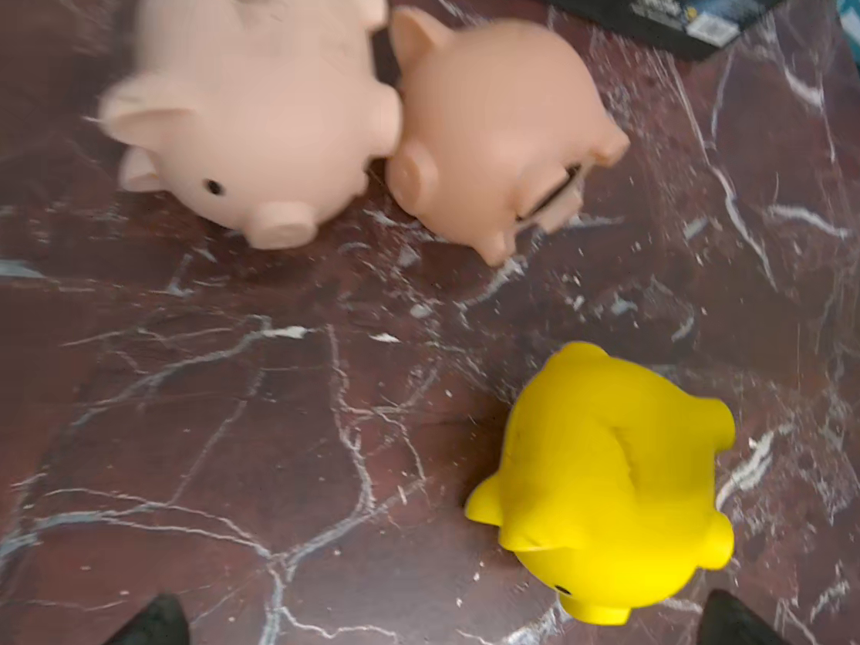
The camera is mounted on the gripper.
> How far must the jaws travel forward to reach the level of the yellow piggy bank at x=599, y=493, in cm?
10.4 cm
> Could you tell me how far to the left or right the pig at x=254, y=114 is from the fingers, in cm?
6.8 cm to the left
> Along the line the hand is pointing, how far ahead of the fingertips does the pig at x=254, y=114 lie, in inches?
5.5 in
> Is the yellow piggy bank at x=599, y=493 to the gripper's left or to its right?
right
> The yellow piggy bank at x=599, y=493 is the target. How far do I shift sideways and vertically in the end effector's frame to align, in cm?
6.8 cm to the right, then 7.4 cm down
